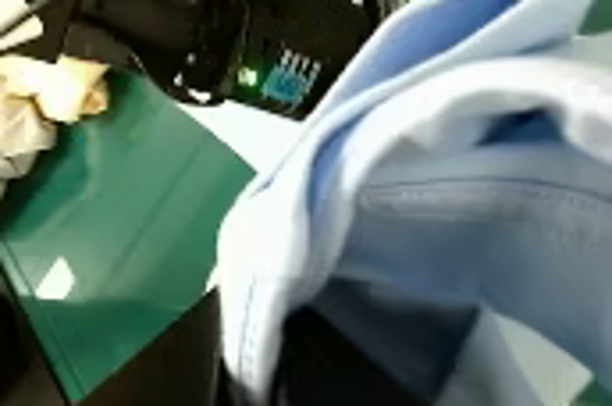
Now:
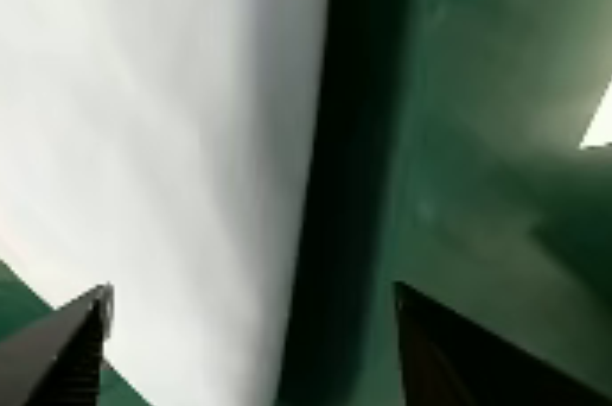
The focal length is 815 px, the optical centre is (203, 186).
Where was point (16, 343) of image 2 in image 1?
on the gripper
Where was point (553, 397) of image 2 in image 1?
on the gripper
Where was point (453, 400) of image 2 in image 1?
on the gripper
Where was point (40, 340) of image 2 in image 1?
on the gripper
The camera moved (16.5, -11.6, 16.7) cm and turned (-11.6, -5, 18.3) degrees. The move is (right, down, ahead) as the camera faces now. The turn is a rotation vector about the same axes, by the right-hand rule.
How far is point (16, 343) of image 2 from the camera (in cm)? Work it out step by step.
Same point in image 1: it moves with the camera, so can't triangulate
Depth by eye ≈ 13.7 cm
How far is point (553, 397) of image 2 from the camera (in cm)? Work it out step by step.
Same point in image 1: it moves with the camera, so can't triangulate
Depth by eye ≈ 11.3 cm
